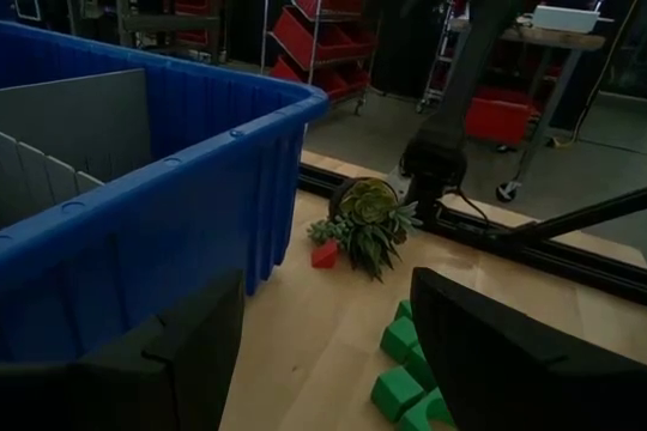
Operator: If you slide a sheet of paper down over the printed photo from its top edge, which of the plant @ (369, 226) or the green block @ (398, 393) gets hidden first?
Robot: the plant
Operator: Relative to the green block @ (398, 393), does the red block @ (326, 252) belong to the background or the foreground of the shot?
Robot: the background
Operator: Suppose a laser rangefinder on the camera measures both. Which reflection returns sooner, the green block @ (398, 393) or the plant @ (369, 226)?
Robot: the green block
